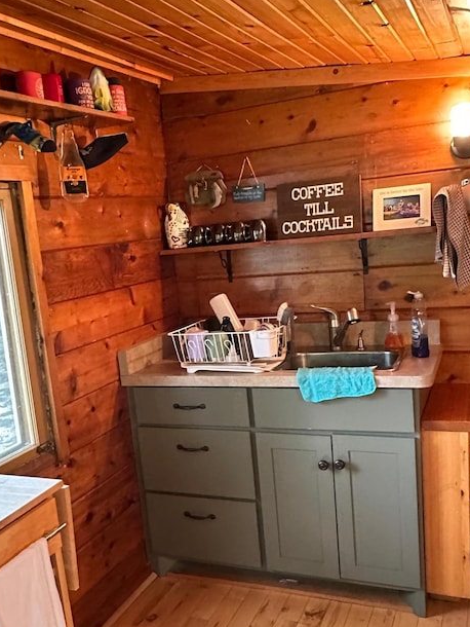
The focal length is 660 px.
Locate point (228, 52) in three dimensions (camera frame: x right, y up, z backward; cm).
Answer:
(-2, 95, -247)

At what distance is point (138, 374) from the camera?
8.76ft

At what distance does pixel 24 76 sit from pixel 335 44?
105 cm

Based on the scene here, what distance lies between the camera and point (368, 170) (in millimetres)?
2810

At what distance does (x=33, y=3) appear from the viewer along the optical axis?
1866mm

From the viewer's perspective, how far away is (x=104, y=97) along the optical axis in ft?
7.79

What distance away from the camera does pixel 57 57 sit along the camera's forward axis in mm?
2318

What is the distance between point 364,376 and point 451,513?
2.05ft

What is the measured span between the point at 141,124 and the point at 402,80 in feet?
3.62

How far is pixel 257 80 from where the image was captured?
2.85 metres

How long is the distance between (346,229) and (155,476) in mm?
1325

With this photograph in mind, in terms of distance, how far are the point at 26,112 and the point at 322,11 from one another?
97cm

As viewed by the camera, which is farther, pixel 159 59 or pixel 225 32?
pixel 159 59

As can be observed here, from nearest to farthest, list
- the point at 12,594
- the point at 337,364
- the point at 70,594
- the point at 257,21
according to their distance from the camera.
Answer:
the point at 12,594 → the point at 257,21 → the point at 70,594 → the point at 337,364

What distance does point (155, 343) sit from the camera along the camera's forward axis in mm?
2902

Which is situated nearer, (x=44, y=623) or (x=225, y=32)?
(x=44, y=623)

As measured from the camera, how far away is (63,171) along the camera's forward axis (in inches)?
89.5

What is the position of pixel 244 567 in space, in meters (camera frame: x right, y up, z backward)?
(0.04, -1.06, -2.69)

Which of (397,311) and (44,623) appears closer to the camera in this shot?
(44,623)

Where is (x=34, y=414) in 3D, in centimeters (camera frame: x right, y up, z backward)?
(-68, -34, -222)

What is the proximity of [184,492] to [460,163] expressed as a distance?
1.75 m

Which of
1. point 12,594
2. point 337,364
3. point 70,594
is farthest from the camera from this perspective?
point 337,364

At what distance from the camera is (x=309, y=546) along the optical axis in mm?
2553
